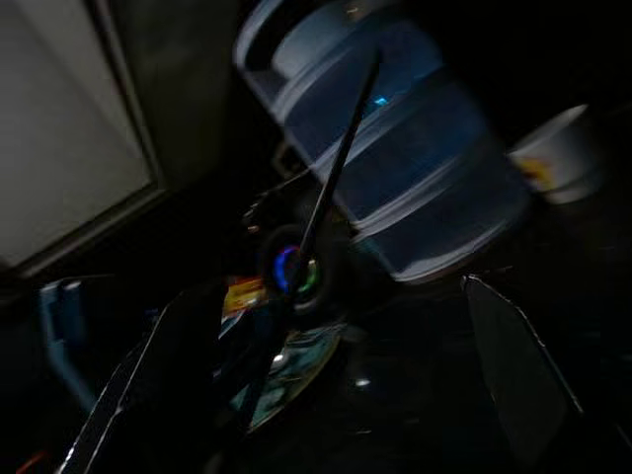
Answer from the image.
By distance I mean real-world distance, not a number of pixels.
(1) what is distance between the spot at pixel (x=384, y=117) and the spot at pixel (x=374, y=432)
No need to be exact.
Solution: 35 centimeters.
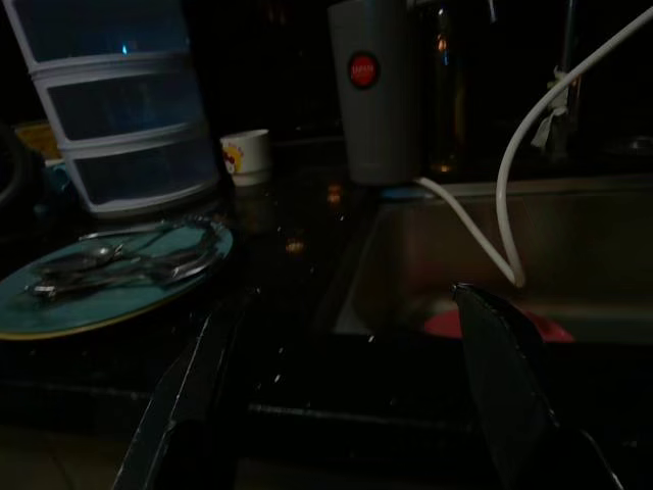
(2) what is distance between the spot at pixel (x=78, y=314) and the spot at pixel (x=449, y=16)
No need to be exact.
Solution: 55 centimeters.
